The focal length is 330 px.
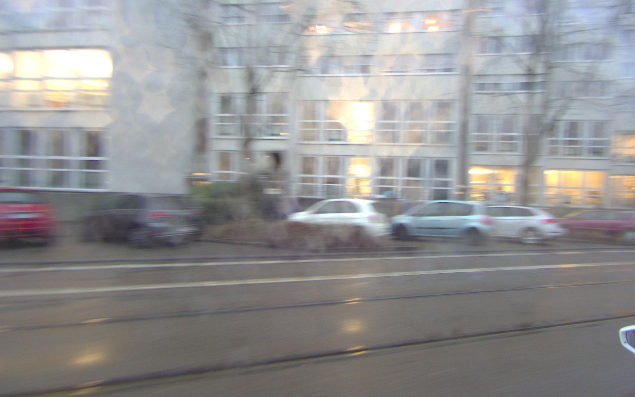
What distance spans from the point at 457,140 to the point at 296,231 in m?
16.3

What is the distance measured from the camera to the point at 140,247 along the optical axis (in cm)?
806

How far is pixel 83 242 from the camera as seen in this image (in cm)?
870

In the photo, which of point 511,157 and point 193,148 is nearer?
point 193,148

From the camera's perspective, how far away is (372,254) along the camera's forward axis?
9205 millimetres

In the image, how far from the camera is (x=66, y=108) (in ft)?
51.2

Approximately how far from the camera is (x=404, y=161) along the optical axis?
2439 centimetres

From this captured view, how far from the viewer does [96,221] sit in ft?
31.1

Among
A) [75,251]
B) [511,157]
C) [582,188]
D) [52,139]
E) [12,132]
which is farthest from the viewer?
[582,188]

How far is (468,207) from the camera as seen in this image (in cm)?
1182

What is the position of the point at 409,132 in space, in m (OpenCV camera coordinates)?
(7.27, -5.37, 26.48)

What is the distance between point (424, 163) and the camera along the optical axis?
2208cm

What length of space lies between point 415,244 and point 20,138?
19827 mm

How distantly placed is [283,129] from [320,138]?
271 centimetres

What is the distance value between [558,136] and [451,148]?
11194 millimetres

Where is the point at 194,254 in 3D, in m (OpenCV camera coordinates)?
(-2.96, 1.22, 7.73)

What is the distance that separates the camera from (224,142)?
21.9m

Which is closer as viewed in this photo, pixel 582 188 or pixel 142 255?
pixel 142 255

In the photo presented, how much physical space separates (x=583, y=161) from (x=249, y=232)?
1104 inches

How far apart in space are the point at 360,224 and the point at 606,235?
11.5 metres

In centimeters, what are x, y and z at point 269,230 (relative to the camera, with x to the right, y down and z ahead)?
(-154, 85, 983)

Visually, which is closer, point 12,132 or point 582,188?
point 12,132

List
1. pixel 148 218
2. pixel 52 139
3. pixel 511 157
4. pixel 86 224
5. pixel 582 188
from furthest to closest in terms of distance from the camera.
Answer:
pixel 582 188
pixel 511 157
pixel 52 139
pixel 86 224
pixel 148 218
